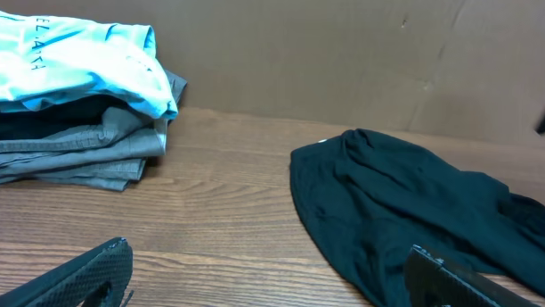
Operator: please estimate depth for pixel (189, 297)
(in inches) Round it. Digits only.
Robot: 10
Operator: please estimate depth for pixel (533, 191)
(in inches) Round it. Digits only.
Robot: 20
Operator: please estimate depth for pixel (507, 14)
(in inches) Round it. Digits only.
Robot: 21
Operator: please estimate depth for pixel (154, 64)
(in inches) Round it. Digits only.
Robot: 18
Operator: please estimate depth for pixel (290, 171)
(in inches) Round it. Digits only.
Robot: 17
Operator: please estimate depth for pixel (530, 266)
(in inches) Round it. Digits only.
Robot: 13
